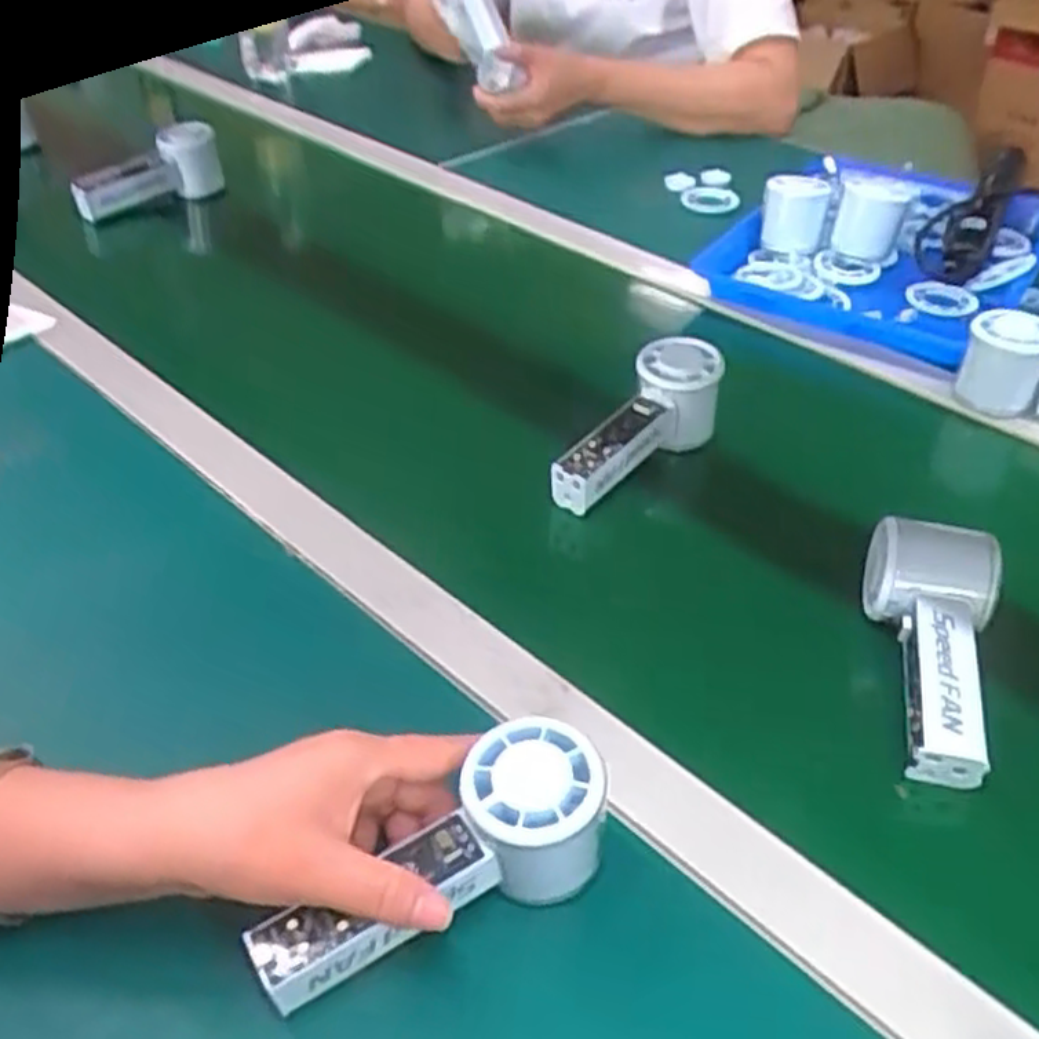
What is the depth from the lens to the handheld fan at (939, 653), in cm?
51.6
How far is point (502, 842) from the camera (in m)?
0.378
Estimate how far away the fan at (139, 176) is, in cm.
97.5
